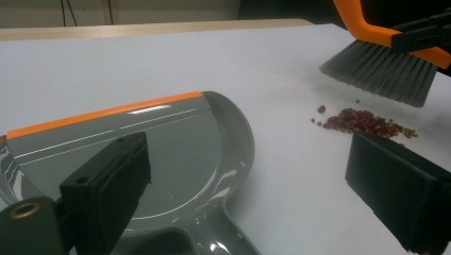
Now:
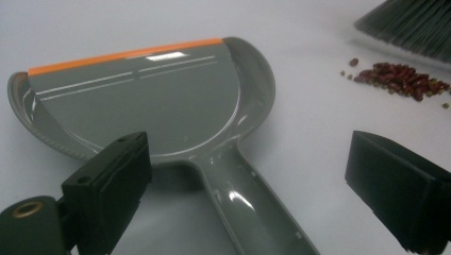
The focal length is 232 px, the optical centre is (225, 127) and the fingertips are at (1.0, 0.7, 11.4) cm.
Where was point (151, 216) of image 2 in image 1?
out of view
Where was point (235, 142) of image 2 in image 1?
[219, 200]
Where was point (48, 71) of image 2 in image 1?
[28, 133]
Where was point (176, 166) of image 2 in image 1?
[162, 234]
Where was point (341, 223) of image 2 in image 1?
out of view
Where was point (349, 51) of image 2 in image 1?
[316, 98]
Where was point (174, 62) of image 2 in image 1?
[157, 117]
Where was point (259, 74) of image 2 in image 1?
[237, 127]
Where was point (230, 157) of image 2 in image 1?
[215, 217]
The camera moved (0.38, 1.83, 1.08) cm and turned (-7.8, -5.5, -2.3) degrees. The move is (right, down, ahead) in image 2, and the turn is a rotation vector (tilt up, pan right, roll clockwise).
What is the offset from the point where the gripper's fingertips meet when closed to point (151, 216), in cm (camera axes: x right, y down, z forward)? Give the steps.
Match in image 1: out of view, so can't triangulate
Depth ≈ 13.3 cm
Right of the camera = (x - centre x) * depth / focal length = (151 - 225) * 13.3 / 232 = -4.2 cm
Down from the camera = (y - centre y) * depth / focal length = (216 - 127) * 13.3 / 232 = 5.1 cm
Offset = (right, down, depth) - fingertips = (-4.2, 5.1, 13.3) - (1.0, 0.7, 11.4) = (-5.2, 4.4, 1.9) cm
Would closing now pinch that exact spot? no
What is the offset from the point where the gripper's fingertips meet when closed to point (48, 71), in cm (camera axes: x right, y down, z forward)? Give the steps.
Match in image 1: (28, 133)
Lens distortion: small
Without the rotation = (28, 133) rotated by (7.8, 5.5, 2.3) degrees = (63, 95)
Parallax in y = 95 - 71 = 24 px
Pixels from centre = 95 - 127 = -32 px
Depth = (focal length * move down - pixels from centre * move ahead) / parallax = (232 * 1.83 - (-32) * 1.08) / 24 = (424.56 - (-34.56)) / 24 = 459.12 / 24 = 19.1 cm
Right of the camera ≈ -14.8 cm
Down from the camera ≈ -4.7 cm
Offset = (right, down, depth) - fingertips = (-14.8, -4.7, 19.1) - (1.0, 0.7, 11.4) = (-15.8, -5.4, 7.7) cm
Would closing now pinch that exact spot? no
